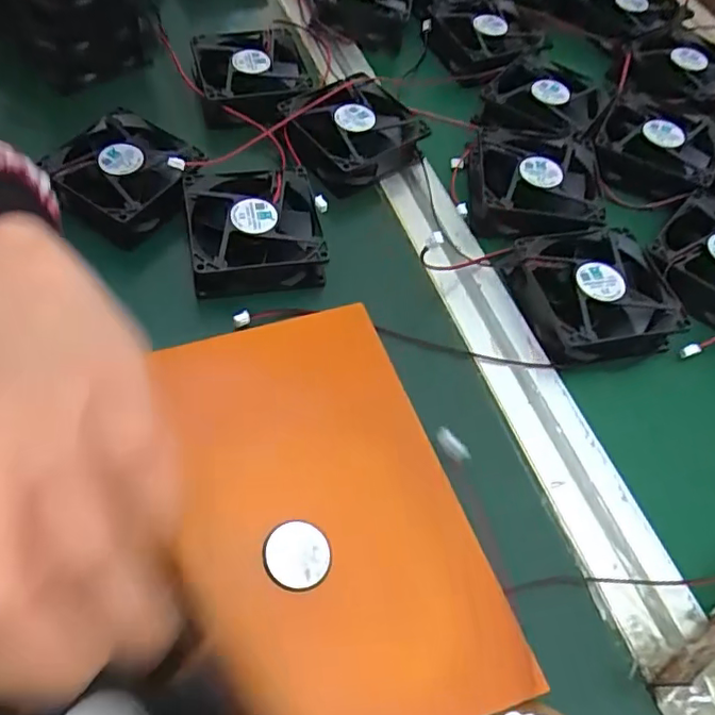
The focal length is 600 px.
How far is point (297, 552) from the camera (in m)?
0.26
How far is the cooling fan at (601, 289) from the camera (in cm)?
36.1
